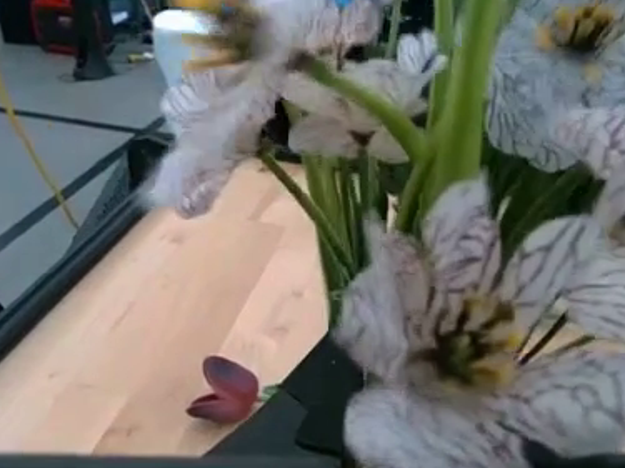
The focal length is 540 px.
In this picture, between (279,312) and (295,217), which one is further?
(295,217)

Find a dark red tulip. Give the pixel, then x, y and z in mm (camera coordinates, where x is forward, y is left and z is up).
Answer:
(224, 390), at (373, 62, -109)

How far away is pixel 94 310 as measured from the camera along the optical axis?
18.64 inches

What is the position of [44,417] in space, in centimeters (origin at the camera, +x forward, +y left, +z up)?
(37.8, 19.1, -13.1)

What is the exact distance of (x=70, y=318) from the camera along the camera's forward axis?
0.464m

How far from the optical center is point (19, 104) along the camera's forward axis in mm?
3456

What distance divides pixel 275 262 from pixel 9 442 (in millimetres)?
275

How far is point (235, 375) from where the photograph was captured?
378 millimetres

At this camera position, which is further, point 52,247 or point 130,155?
point 52,247

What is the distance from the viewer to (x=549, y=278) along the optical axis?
72 mm

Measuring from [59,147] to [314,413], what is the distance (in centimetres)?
324.1

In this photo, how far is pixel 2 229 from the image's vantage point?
7.529ft

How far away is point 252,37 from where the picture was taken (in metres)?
0.093

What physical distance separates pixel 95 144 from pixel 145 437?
2.931 m

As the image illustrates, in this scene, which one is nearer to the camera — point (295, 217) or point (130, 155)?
point (295, 217)

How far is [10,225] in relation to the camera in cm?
231.0

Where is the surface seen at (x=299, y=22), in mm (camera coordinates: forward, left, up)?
(92, 2, 35)

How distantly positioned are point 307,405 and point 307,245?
50.4 cm
